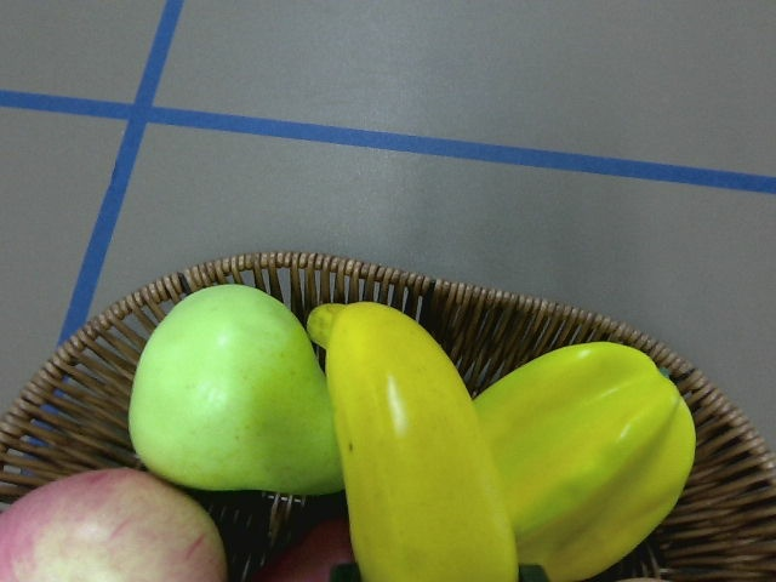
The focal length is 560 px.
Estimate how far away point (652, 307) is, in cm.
27.0
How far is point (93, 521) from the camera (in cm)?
16.3
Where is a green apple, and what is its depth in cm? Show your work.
Pixel: (230, 406)
Edge pixels: (235, 284), (235, 489)
Size in pixels = 489 − 284 = 205 px
Physical size ≈ 7.0 cm
Distance from the camera = focal length × physical size / size in pixels = 560 × 7.0 / 205 = 19.1 cm
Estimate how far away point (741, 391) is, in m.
0.26
